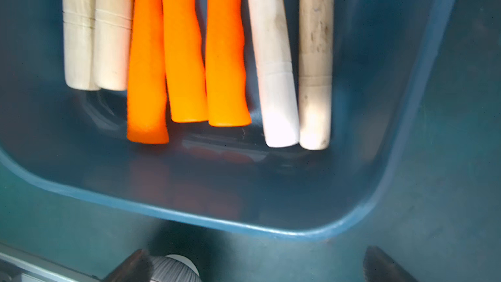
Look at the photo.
Question: Is the orange-handled sickle @ (229,113) less than 20 cm from where the fingers end?
A) No
B) Yes
Answer: B

